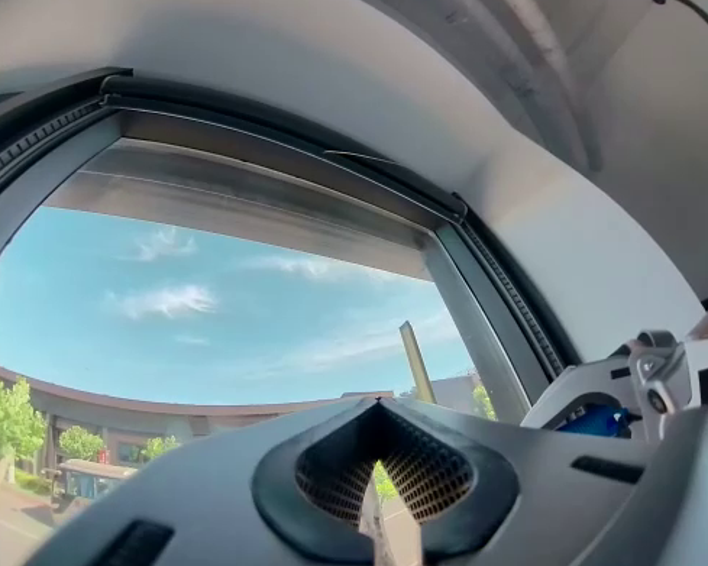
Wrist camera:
i need the depth for the spot at pixel <220, 145>
a: 329 mm
b: 571 mm
a
Straight-line distance, the spot at pixel <340, 128> to the spot at pixel <220, 145>?
a: 423 mm
b: 248 mm
c: 721 mm
d: 146 mm
b
In three-dimensional space, how far apart are the spot at pixel <395, 452> and the spot at pixel <390, 419>?
a: 30 mm
b: 16 mm
b
How long would a straight line from the spot at pixel <371, 233> to the spot at pixel <403, 437> be?
a: 539 mm
b: 1096 mm
a
Which is farther away in this picture, the spot at pixel <390, 419> or the spot at pixel <340, 128>?
a: the spot at pixel <390, 419>
b: the spot at pixel <340, 128>
b
How far back from the lens is the spot at pixel <403, 437>?
a: 78 mm
b: 39 mm
a
How far away does the spot at pixel <371, 233> sit from the point where this was shot?
a: 946 mm
b: 2523 mm
c: 579 mm
d: 1545 mm
c
Depth to the spot at pixel <395, 452>, please.
a: 81 mm
b: 48 mm
a
